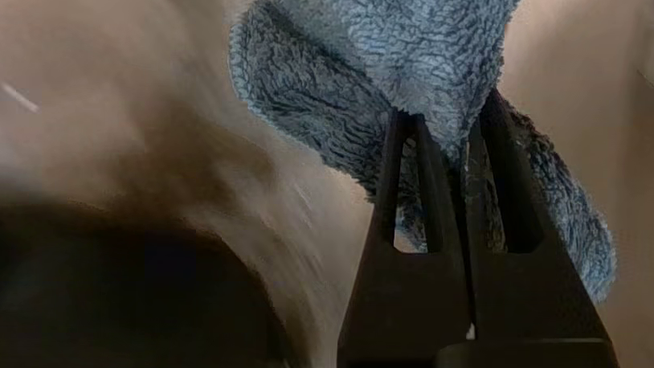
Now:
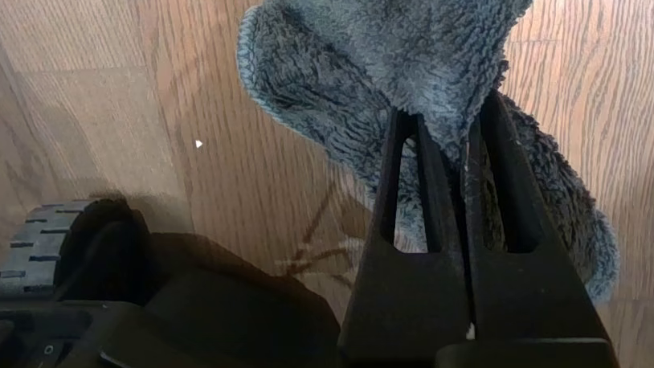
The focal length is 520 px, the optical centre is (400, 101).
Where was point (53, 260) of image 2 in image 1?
out of view
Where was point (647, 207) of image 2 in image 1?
[521, 89]
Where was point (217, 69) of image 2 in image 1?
[19, 8]
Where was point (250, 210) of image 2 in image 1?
[108, 162]
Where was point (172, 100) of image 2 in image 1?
out of view
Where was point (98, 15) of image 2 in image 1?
out of view
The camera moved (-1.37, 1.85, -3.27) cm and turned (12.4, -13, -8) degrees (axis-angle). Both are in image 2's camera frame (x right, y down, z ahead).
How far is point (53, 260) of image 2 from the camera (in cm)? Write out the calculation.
Match in image 1: out of view, so can't triangulate
Depth by eye ≈ 42.2 cm
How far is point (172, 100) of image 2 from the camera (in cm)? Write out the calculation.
Match in image 1: out of view, so can't triangulate
Depth by eye ≈ 48.7 cm
